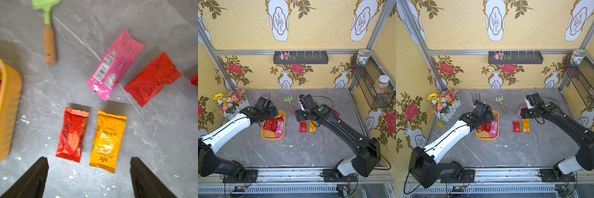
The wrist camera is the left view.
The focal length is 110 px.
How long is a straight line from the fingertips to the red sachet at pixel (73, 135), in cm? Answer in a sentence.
The gap from the gripper tips to the red sachet at pixel (73, 135) is around 13.5 centimetres.
